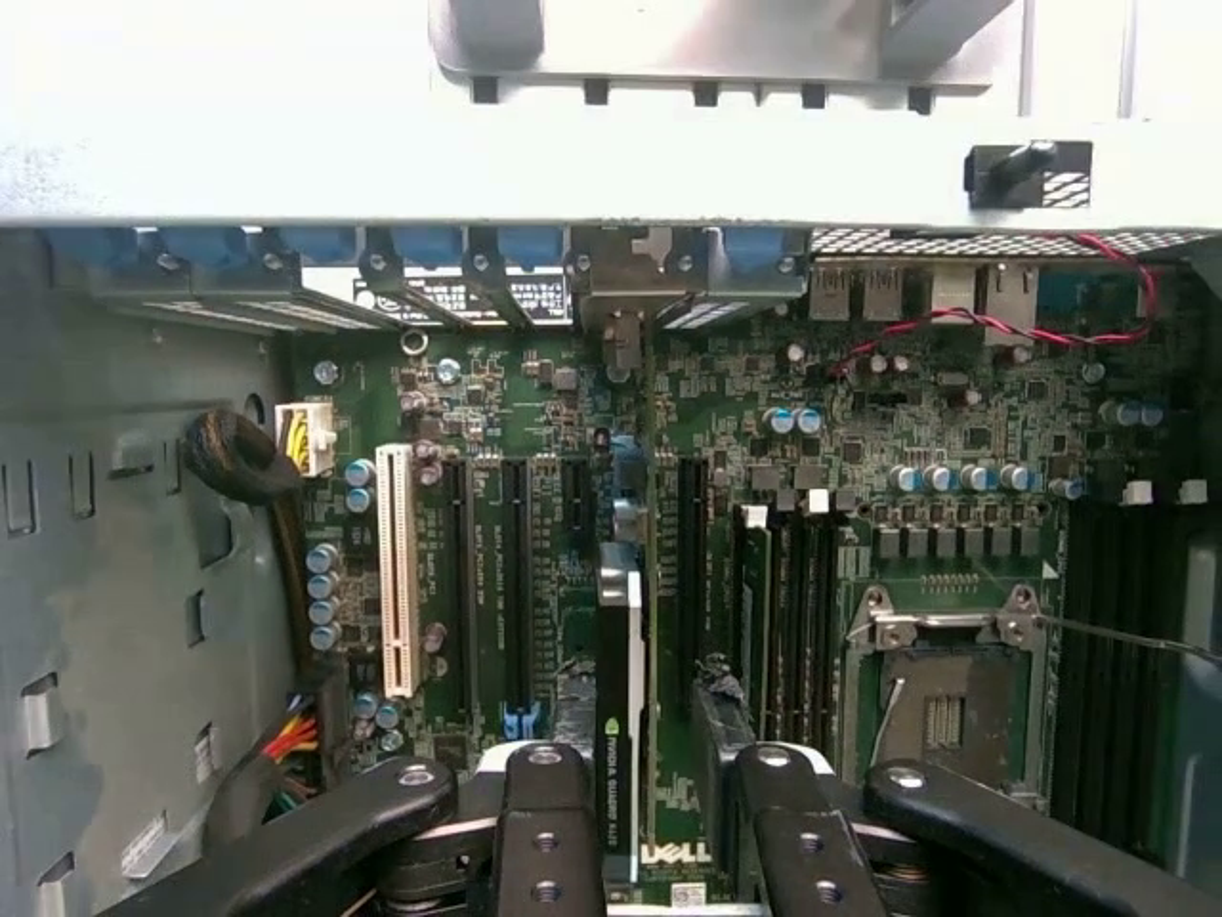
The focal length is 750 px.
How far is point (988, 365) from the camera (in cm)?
26.4
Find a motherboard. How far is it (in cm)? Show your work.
Location: (783, 530)
Endpoints: (313, 644), (1065, 549)
Size in pixels = sqrt((1065 - 313)**2 + (644 - 549)**2) = 758 px
Actual size ~ 27.0 cm
Depth = focal length * actual size / size in pixels = 750 * 27.0 / 758 = 26.7 cm
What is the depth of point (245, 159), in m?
0.105
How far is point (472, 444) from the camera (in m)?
0.260
